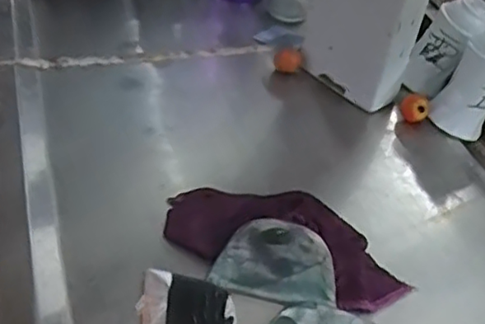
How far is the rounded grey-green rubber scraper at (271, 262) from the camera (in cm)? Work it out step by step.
Endpoints: (208, 272), (335, 304)
Real span ≈ 9.2 cm
Span in pixels = sqrt((335 - 208)^2 + (304 - 272)^2) = 131 px
Focal length ≈ 610 px
Distance from the camera = focal length * real span / span in pixels = 610 * 9.2 / 131 = 42.8 cm
